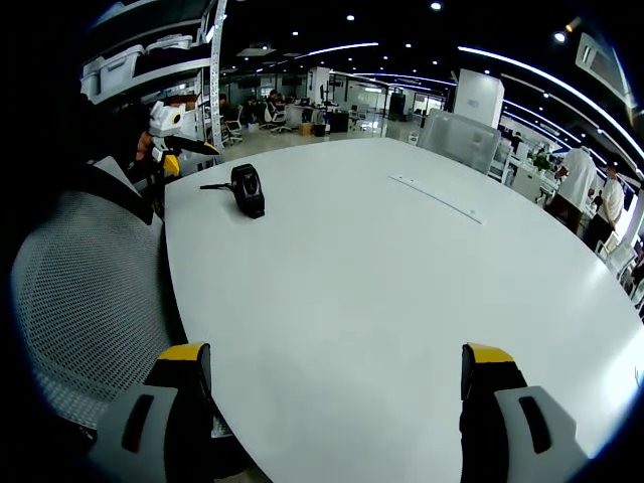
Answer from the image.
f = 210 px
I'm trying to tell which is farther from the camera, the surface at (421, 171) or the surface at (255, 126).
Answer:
surface at (255, 126)
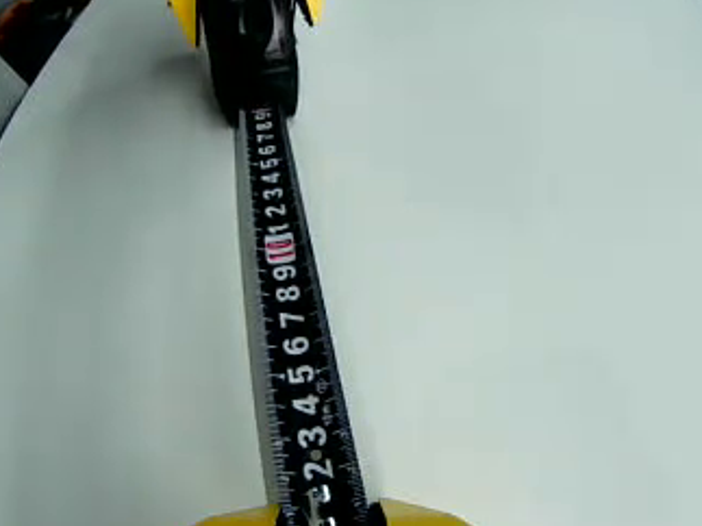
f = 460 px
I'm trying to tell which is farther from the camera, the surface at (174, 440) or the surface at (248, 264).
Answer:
surface at (248, 264)
